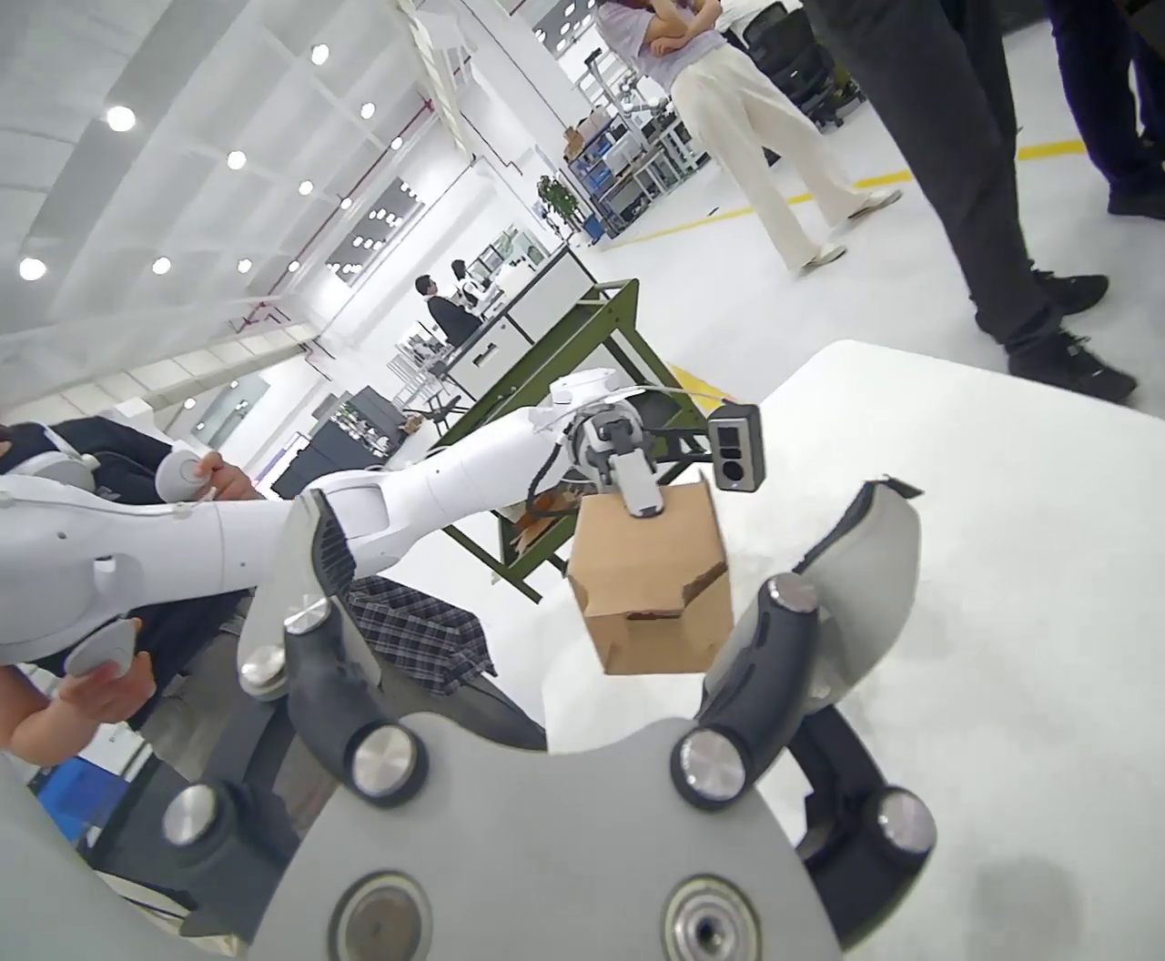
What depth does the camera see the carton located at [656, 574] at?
223 millimeters
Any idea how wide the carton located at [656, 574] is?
81 millimeters
